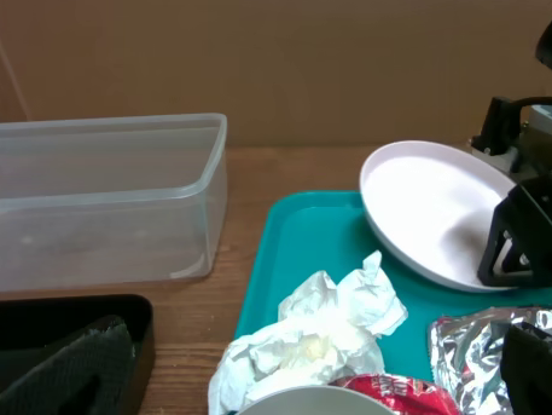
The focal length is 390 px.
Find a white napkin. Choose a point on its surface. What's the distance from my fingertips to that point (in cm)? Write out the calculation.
Where the fingertips would meet: at (314, 337), depth ≈ 9.5 cm
White napkin: at (314, 349), depth ≈ 23.8 cm
Forward = object depth - fingertip depth = 23.8 - 9.5 = 14.3 cm
Right of the fingertips ≈ -0.1 cm
Down from the fingertips ≈ 5.8 cm
Straight-line distance = √(forward² + right² + down²) = √(14.3² + (-0.1)² + 5.8²) = 15.4 cm
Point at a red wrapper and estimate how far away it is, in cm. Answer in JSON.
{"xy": [411, 396], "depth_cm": 23.3}
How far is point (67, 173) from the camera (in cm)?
46.6
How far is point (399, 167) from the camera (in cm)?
41.8
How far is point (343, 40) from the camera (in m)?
0.553
